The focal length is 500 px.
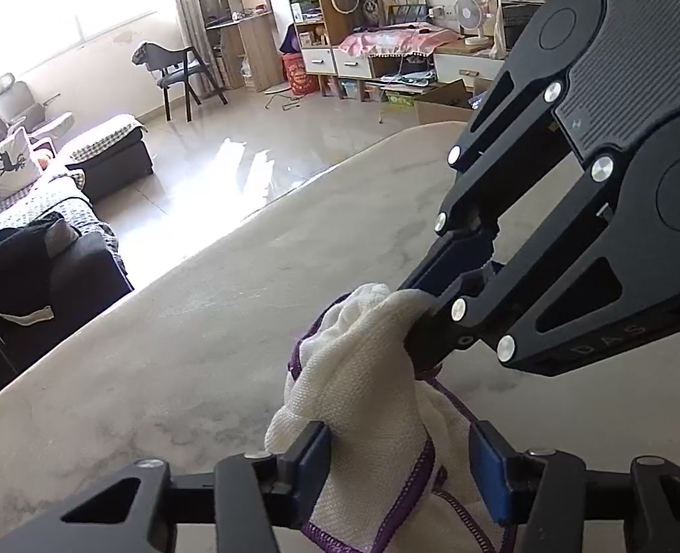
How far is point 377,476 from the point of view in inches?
5.28

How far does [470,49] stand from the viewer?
224.5cm

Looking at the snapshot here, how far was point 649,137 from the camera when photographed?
0.08 meters

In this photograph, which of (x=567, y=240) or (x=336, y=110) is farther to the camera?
(x=336, y=110)

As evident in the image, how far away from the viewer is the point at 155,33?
4158mm

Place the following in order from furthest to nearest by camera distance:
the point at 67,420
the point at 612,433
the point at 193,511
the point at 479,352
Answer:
1. the point at 67,420
2. the point at 479,352
3. the point at 612,433
4. the point at 193,511

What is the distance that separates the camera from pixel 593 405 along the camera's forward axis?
0.19 meters

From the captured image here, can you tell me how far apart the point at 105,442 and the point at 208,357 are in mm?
81

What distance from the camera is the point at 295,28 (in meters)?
3.33

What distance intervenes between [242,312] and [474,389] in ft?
0.52

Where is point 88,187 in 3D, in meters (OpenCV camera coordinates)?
(-1.603, -0.579, 2.820)

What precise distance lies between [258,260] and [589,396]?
0.24 metres

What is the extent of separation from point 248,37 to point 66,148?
1863 mm

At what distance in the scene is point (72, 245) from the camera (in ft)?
3.38

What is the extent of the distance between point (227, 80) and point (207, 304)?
4608mm

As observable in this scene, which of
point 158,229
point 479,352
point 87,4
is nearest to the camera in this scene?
point 479,352

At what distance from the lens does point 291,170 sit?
2.50m

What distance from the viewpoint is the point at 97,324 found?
0.35 metres

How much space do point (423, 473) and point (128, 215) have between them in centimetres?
279.1

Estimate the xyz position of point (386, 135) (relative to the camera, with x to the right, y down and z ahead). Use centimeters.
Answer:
(23.8, -76.1, 259.0)

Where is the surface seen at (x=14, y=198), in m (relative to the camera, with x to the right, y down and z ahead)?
(-1.907, -0.480, 2.412)

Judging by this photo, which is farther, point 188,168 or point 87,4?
point 87,4

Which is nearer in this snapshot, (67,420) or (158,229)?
(67,420)
